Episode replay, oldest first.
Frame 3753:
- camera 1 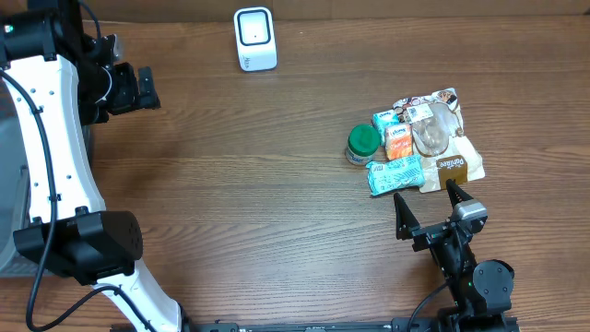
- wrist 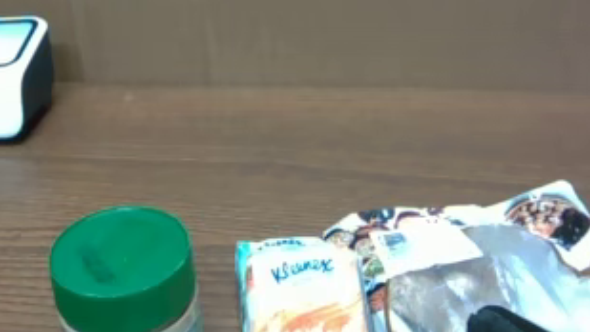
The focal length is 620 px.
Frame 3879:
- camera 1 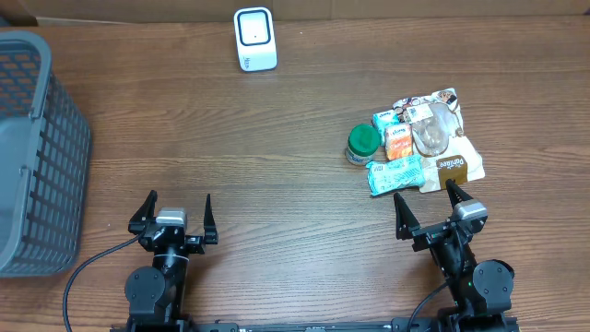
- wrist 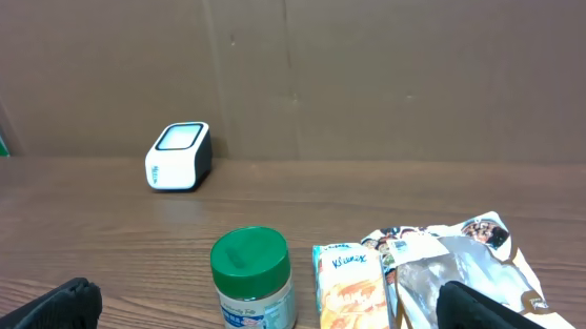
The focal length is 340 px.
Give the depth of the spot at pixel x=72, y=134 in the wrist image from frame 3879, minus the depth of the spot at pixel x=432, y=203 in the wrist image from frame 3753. 13.3 inches
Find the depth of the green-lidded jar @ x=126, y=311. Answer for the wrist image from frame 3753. 10.0 inches
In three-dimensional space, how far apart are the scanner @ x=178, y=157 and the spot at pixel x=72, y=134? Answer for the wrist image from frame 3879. 16.7 inches
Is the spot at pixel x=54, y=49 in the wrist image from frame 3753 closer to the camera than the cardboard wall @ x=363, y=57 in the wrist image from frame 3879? No
